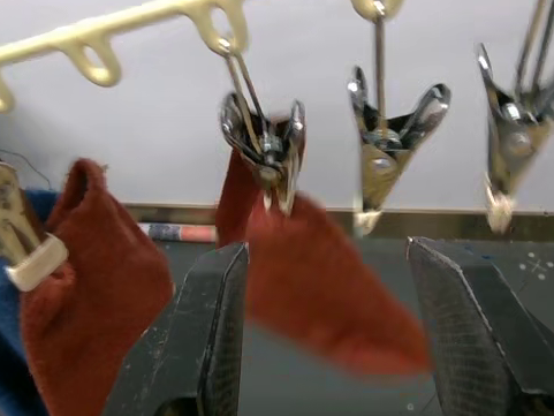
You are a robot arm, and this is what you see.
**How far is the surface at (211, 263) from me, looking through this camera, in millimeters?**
approx. 85 mm

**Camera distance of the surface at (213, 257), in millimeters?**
approx. 87 mm

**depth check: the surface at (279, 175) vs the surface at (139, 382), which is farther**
the surface at (279, 175)

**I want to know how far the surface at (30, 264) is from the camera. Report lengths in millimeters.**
approx. 166 mm

